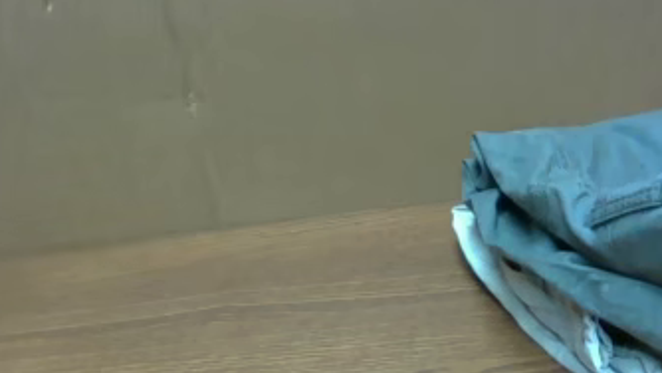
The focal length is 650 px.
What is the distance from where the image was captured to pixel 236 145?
0.61 m

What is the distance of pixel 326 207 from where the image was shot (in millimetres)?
634

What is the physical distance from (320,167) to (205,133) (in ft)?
0.37

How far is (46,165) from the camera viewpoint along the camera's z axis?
607 mm

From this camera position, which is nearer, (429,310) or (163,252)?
(429,310)

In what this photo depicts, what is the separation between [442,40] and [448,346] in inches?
11.00

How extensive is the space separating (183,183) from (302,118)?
0.436 ft

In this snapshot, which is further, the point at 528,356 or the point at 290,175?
the point at 290,175

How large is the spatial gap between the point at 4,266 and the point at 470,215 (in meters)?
0.46

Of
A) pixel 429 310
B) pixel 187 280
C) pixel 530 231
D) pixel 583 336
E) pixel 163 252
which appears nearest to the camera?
pixel 583 336

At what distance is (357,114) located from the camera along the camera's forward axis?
0.60 meters

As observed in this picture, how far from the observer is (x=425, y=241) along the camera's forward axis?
22.04 inches

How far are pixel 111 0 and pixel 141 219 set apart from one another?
0.684ft

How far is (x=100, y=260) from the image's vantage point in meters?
0.60

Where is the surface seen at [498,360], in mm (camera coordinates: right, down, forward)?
(103, 108, 398)

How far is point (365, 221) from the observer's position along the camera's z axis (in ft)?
2.02

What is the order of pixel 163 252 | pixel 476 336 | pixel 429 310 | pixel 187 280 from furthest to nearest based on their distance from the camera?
pixel 163 252 → pixel 187 280 → pixel 429 310 → pixel 476 336

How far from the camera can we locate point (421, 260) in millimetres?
527

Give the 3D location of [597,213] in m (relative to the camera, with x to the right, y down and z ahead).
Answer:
(0.131, 0.014, 0.326)

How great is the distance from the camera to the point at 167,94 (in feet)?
1.92

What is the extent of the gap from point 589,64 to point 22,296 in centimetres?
54.5

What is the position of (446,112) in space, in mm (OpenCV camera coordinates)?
(104, -66, 601)
